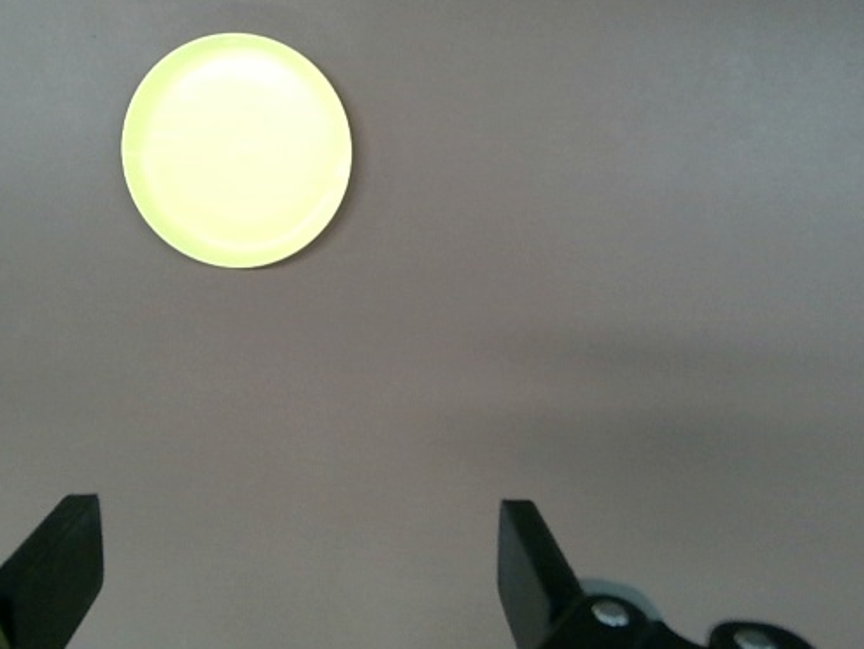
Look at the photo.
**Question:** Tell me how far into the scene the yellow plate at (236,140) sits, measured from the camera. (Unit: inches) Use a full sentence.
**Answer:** The depth of the yellow plate at (236,140) is 21.7 in.

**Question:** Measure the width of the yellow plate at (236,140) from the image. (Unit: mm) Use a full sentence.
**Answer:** The breadth of the yellow plate at (236,140) is about 185 mm.

